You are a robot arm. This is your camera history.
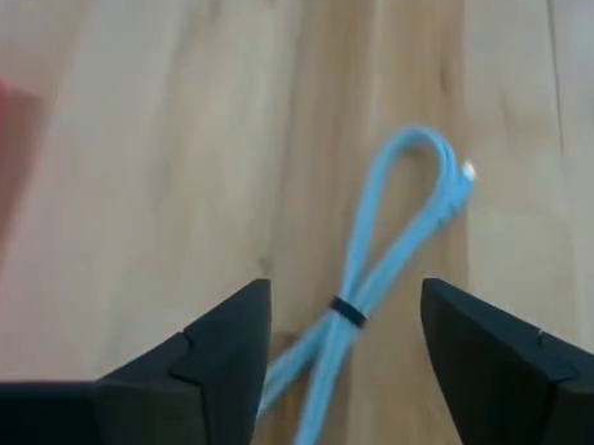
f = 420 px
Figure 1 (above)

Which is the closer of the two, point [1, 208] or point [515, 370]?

Point [515, 370].

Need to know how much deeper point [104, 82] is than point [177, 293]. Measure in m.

0.03 meters.

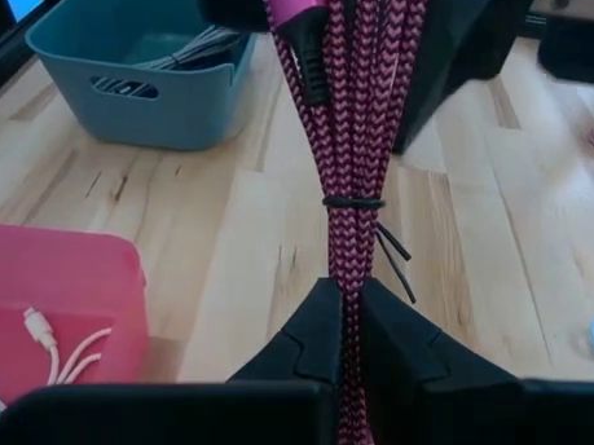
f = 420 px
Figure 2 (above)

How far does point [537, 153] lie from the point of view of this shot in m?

0.38 meters.

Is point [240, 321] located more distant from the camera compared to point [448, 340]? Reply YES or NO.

YES.

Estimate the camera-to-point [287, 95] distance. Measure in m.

0.41 meters.

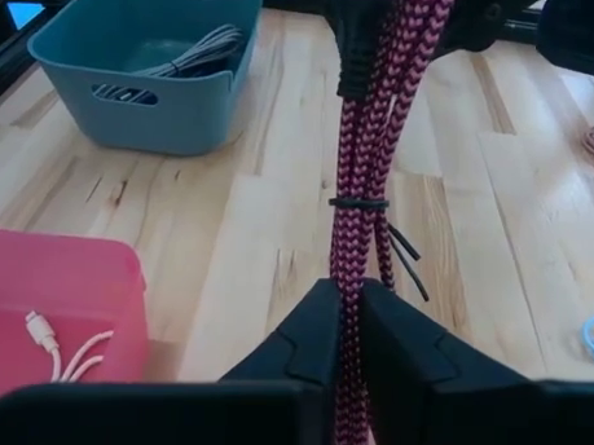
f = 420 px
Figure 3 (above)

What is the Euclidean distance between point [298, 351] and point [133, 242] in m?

0.25 meters.

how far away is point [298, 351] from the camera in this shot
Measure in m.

0.07 meters.

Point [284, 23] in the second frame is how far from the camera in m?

0.09 meters.

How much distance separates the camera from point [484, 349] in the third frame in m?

0.26 meters.

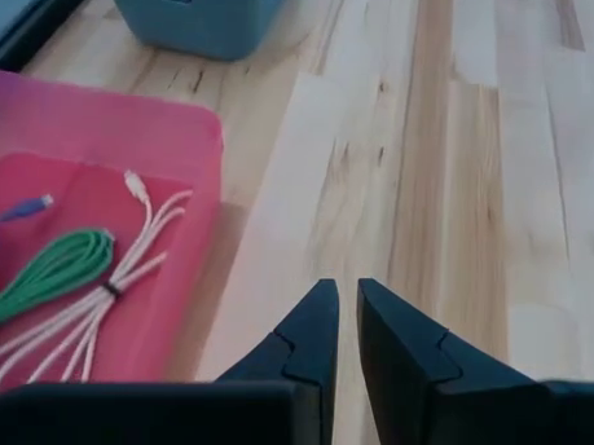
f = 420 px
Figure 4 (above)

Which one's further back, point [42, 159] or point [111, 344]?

Point [42, 159].

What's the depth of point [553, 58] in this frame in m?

0.39 meters.

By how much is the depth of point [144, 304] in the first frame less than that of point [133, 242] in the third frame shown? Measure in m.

0.14 meters.

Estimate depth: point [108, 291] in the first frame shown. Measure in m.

0.15 meters.

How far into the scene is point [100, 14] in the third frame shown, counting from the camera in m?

0.39 meters.

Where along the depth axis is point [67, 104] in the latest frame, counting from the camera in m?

0.26 meters.

